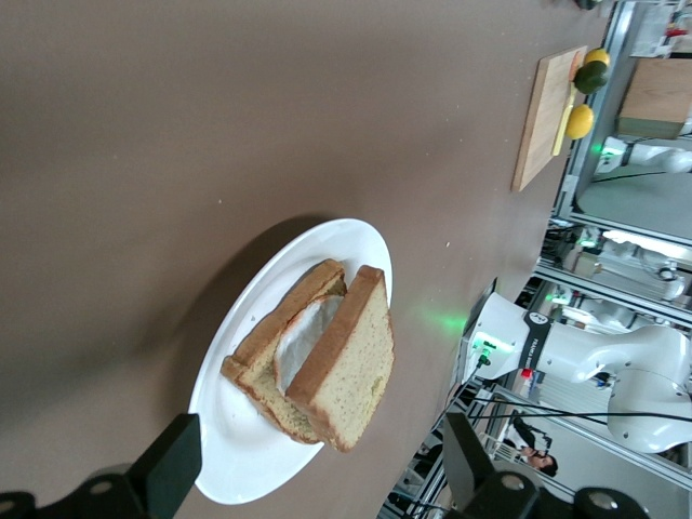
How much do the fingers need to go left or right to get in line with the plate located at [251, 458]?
65 mm to the left, approximately.
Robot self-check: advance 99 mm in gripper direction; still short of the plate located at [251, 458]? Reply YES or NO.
YES
